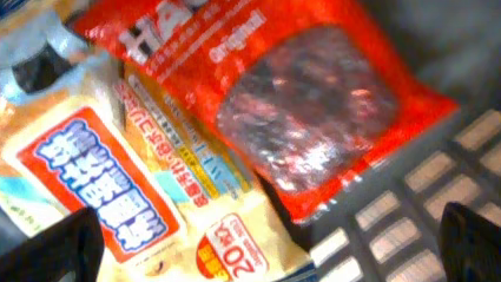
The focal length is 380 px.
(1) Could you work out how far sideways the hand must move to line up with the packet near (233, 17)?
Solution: left by 17 mm
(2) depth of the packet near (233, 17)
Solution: around 176 mm
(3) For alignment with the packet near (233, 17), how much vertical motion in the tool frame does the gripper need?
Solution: up by 25 mm
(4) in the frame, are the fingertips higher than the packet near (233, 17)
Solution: no
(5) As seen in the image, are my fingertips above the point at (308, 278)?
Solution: yes
